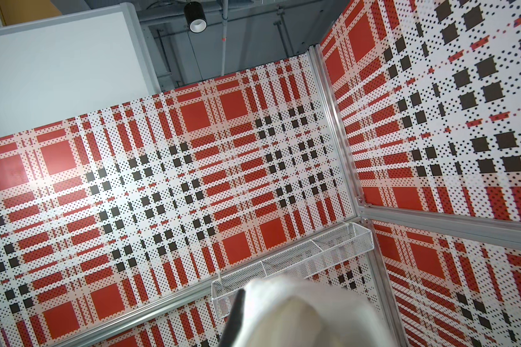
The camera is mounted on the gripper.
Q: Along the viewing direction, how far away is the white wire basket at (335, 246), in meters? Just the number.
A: 0.544
